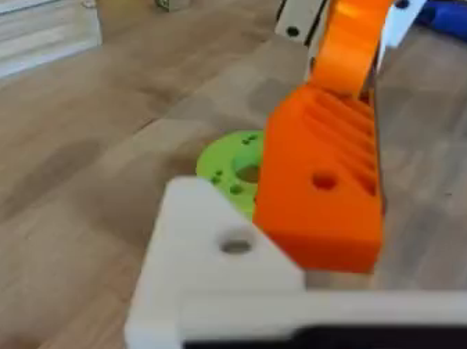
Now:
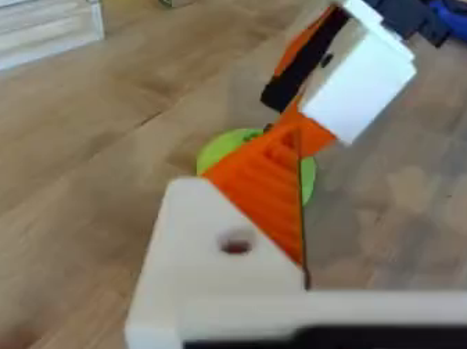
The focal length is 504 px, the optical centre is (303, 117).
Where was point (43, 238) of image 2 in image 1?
[43, 245]
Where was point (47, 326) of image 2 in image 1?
[49, 332]
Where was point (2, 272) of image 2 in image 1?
[2, 279]
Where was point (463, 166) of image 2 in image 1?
[463, 165]
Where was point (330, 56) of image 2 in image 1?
moved
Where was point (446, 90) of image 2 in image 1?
[445, 89]
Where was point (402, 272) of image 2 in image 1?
[403, 272]
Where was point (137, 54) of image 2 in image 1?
[135, 59]
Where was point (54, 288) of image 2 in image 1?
[55, 295]
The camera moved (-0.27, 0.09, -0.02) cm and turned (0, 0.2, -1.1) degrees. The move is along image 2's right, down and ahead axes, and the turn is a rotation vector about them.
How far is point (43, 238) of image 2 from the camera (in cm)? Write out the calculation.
Match in image 1: (43, 245)
Lens distortion: small
Corrected for the turn = (43, 245) rotated by (0, -0.2, 1.1) degrees = (38, 240)
Shift in x = 38 - 43 = -5 px, too small to triangulate
Depth by eye ≈ 32.6 cm
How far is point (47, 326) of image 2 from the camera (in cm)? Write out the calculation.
Match in image 1: (49, 332)
Lens distortion: small
Corrected for the turn = (49, 332) rotated by (0, -0.2, 1.1) degrees = (43, 327)
Shift in x = 43 - 47 = -4 px, too small to triangulate
Depth by eye ≈ 28.1 cm
